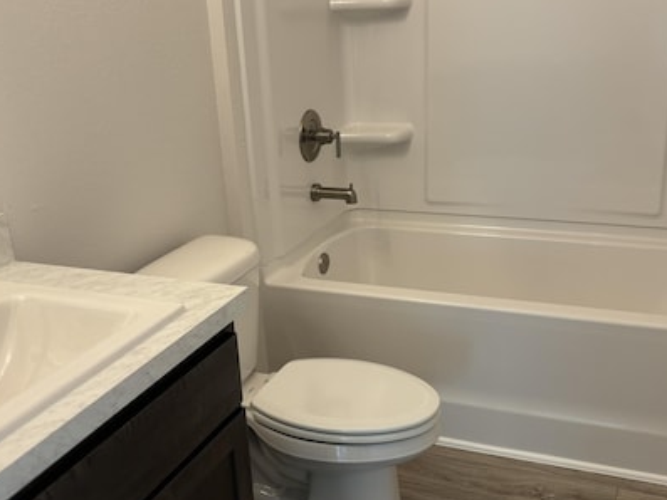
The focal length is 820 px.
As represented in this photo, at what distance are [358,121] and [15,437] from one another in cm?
223

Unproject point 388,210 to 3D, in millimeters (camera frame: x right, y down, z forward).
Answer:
(211, -149, 3137)

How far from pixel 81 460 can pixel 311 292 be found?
1.46 meters

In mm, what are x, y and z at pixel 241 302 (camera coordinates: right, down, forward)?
(-161, 93, 1429)

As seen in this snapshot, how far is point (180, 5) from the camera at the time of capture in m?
2.12

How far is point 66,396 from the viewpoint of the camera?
109 centimetres

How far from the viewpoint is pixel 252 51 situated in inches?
93.2

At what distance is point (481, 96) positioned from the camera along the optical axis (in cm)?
287

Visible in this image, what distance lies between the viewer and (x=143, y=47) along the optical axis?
6.57 ft

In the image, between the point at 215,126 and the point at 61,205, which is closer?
the point at 61,205

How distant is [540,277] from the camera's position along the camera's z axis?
2.94 metres

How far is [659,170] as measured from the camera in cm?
273

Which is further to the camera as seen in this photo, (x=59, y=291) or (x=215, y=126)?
(x=215, y=126)

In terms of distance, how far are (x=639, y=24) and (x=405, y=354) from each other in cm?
127

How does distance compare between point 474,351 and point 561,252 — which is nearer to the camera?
point 474,351

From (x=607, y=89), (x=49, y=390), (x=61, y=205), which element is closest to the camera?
(x=49, y=390)

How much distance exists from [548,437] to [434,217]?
978 millimetres

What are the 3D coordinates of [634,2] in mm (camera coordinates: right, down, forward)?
(937, -771, 2605)

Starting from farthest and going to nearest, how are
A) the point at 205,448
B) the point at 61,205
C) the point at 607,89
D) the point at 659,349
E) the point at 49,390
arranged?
the point at 607,89, the point at 659,349, the point at 61,205, the point at 205,448, the point at 49,390

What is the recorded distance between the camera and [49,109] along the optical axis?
1726 mm

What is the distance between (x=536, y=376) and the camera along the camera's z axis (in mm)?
2386

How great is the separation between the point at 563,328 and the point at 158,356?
4.64ft

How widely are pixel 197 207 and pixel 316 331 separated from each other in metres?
0.57
